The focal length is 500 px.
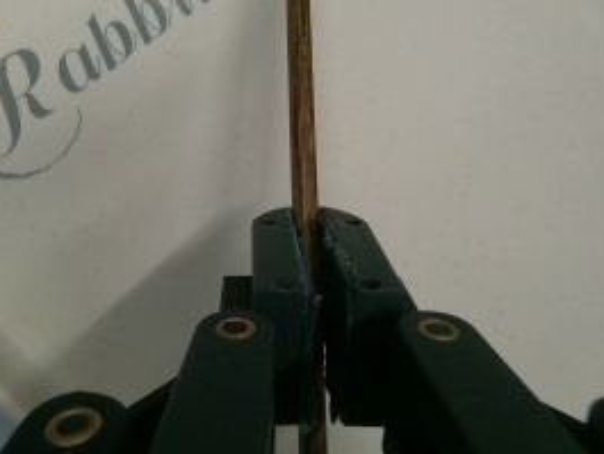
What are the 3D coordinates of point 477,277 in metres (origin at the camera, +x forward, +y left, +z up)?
(0.146, -0.050, -0.014)

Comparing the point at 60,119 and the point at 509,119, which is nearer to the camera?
the point at 60,119

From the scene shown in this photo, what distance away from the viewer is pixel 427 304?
5.46 inches

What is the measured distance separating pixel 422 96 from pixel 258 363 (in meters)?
0.123

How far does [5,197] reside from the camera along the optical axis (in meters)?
0.117

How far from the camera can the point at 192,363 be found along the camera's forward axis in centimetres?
6.3

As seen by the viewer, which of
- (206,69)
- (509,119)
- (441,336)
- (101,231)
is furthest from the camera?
(509,119)

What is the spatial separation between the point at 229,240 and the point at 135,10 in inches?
3.03

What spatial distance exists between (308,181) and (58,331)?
0.067 m

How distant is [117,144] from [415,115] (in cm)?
9.1

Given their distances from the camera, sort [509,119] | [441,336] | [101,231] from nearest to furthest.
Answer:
[441,336] < [101,231] < [509,119]

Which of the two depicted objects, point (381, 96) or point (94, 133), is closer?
point (94, 133)

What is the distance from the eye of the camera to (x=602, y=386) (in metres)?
0.145

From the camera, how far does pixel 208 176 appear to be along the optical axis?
13.3 cm

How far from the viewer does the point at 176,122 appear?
13.6cm

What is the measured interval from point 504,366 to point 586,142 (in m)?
0.137

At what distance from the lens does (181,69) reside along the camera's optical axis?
0.142 metres

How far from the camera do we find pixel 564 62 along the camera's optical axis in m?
0.185

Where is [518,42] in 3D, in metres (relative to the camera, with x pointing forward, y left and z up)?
(0.182, -0.077, 0.066)

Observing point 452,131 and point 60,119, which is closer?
point 60,119

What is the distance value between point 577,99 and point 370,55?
0.078 meters

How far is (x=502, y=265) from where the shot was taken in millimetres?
150

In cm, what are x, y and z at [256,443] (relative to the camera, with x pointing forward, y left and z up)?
(5.1, 0.5, -2.2)
